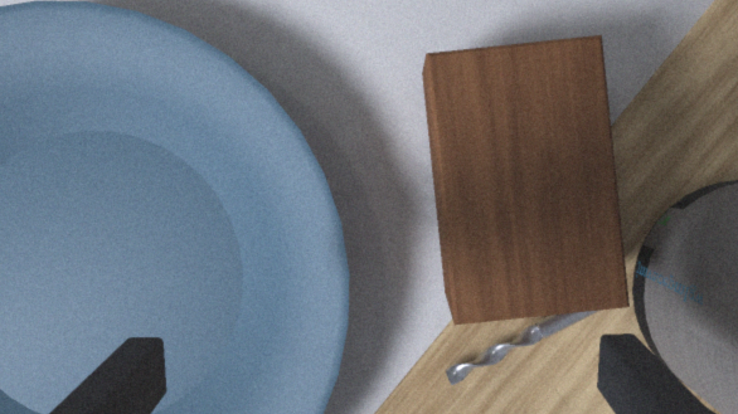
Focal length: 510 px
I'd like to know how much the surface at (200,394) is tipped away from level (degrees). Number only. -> 24
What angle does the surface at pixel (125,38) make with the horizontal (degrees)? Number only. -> 31
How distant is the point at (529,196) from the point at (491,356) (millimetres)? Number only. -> 65
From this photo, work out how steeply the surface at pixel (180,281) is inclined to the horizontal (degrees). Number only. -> 0
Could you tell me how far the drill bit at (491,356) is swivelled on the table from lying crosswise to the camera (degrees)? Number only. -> 27
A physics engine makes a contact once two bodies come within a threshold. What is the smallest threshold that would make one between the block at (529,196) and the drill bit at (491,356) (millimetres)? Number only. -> 5
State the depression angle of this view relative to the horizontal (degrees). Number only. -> 83
